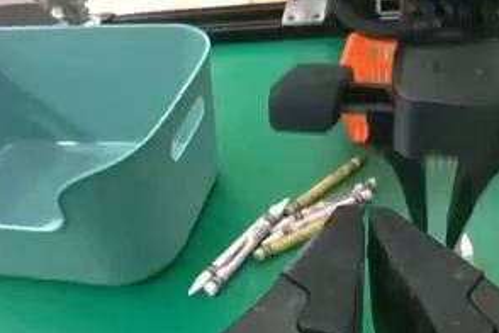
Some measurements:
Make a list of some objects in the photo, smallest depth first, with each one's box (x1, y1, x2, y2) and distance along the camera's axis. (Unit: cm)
yellow crayon: [255, 219, 326, 262]; 39.3 cm
yellow crayon: [289, 156, 367, 211]; 44.0 cm

